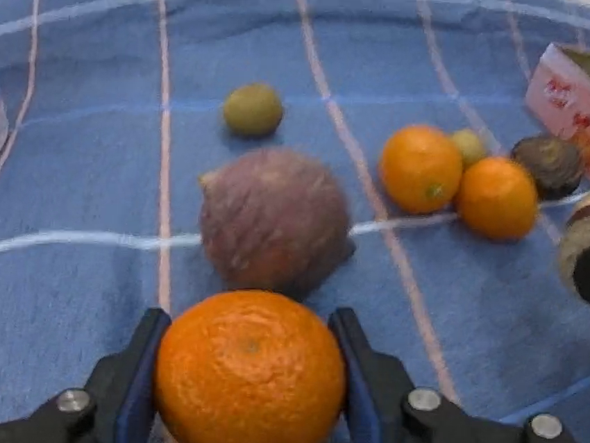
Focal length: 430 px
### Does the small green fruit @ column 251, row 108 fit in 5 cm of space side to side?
Yes.

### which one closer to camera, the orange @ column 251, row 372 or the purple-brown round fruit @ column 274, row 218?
The orange.

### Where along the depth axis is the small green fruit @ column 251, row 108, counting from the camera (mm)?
Around 197 mm.

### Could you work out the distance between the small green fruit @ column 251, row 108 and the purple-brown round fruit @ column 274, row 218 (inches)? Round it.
Around 4 in.

